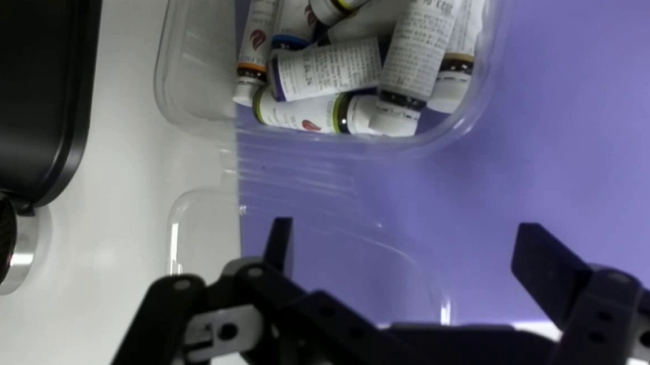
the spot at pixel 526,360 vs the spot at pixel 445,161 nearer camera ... The spot at pixel 526,360
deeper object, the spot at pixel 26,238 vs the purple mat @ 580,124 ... The spot at pixel 26,238
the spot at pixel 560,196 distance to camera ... 0.178 metres
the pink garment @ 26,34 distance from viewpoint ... Not in this picture
